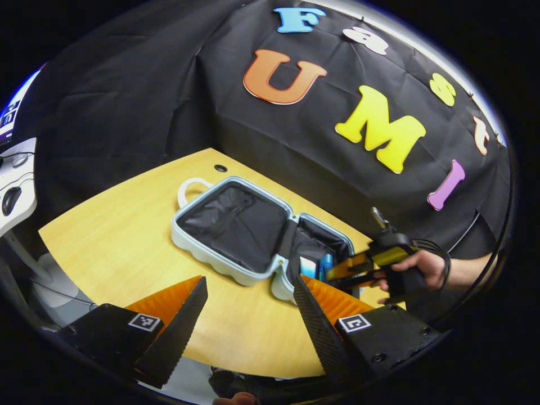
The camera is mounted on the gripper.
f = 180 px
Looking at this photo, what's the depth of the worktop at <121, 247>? 22.5 cm.
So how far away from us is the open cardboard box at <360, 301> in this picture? Not in the image.
